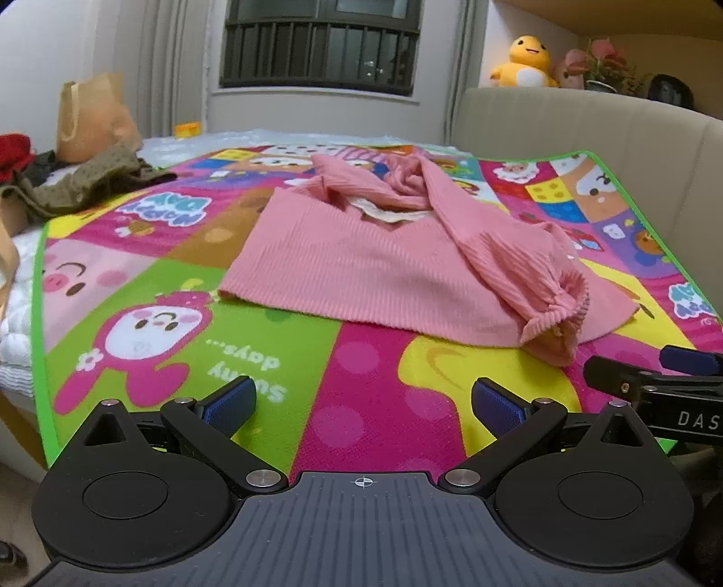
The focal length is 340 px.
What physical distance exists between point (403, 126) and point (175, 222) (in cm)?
222.2

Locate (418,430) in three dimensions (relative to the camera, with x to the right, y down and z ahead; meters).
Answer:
(0.027, 0.066, 0.157)

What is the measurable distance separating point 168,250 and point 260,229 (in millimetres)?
103

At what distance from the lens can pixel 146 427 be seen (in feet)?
0.257

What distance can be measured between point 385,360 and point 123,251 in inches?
11.32

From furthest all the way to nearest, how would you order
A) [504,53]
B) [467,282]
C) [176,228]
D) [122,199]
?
1. [504,53]
2. [122,199]
3. [176,228]
4. [467,282]

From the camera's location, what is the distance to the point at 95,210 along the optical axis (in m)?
0.383

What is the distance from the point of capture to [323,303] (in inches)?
8.70

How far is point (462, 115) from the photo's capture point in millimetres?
1400

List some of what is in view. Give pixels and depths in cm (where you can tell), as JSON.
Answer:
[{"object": "beige padded headboard", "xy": [588, 122], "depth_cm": 61.7}, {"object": "cartoon play mat", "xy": [181, 316], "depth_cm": 20.0}, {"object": "brown paper bag", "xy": [95, 118]}]

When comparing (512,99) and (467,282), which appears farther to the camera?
(512,99)

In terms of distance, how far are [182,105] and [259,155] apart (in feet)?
5.678

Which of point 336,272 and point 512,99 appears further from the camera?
point 512,99

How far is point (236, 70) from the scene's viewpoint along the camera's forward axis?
192.7 centimetres

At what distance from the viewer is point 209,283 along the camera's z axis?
0.244 metres

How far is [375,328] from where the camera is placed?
21.0cm

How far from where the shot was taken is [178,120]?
1.876 meters

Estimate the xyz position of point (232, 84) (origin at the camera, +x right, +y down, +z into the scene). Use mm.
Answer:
(-937, -1523, 1948)
